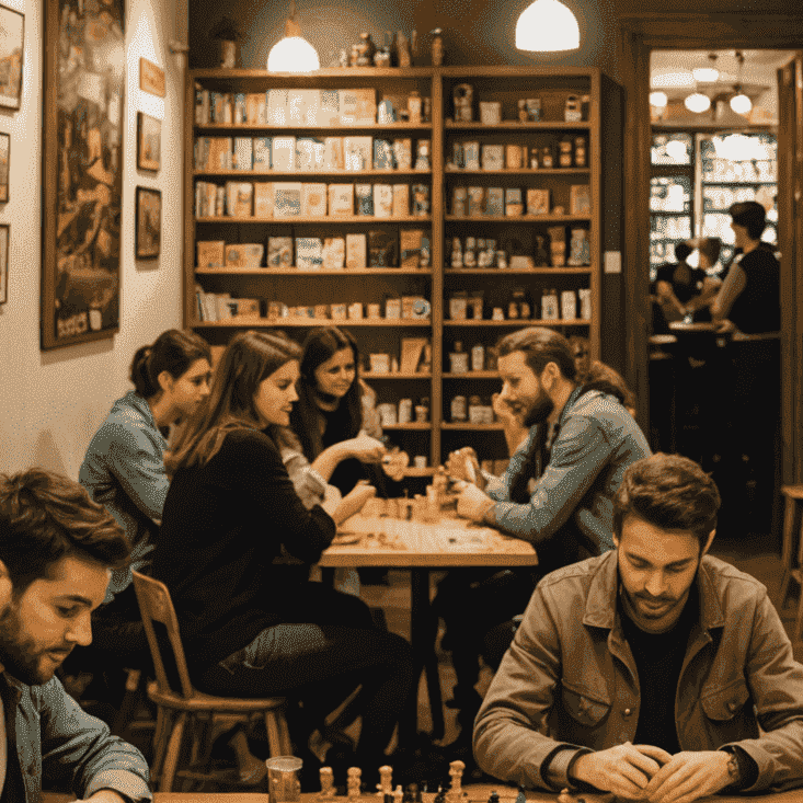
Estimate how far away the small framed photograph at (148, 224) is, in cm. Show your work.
Endpoints: (149, 187), (147, 264)
Actual size ≈ 38.3 cm
Apparent size = √((149 − 147)² + (264 − 187)²) = 77 px
Focal length ≈ 1430 px
Depth = focal length × actual size ÷ apparent size = 1430 × 38.3 ÷ 77 = 711.3 cm
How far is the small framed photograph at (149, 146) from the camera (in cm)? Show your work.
Endpoints: (149, 114), (148, 174)
Actual size ≈ 30.1 cm
Apparent size = √((149 − 148)² + (174 − 114)²) = 60 px
Depth = focal length × actual size ÷ apparent size = 1430 × 30.1 ÷ 60 = 717.4 cm
